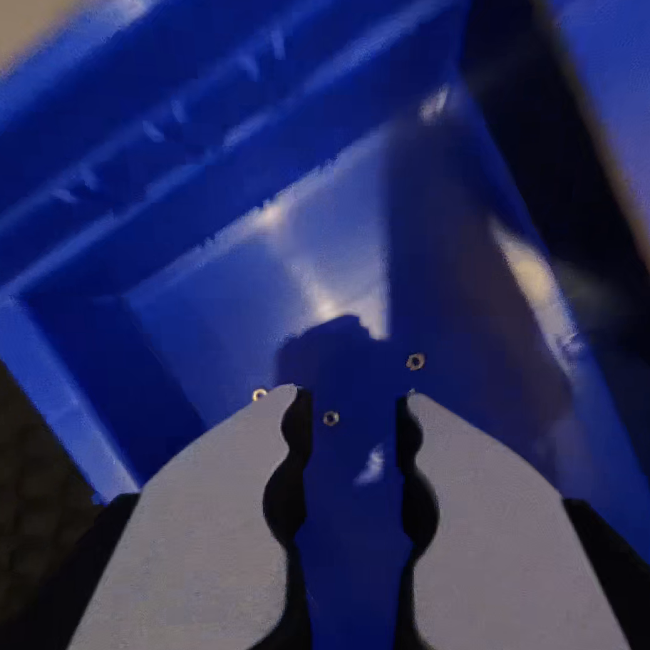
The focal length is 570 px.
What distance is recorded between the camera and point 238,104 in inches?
5.47

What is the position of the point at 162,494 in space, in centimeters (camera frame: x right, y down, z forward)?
(-2.6, 2.8, 8.9)

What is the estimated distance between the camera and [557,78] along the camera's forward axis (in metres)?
0.123

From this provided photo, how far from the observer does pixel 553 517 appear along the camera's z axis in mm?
83

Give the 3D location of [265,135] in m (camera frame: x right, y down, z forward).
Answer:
(-0.014, -0.044, 0.157)

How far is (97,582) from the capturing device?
0.239 feet

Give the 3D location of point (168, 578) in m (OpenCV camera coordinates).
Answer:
(-0.021, 0.035, 0.073)

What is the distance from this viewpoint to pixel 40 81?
0.338ft

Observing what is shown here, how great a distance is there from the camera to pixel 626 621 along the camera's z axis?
0.065 meters

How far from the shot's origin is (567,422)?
0.631ft

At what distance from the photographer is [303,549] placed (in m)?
0.206

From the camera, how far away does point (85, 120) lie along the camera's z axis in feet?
0.382
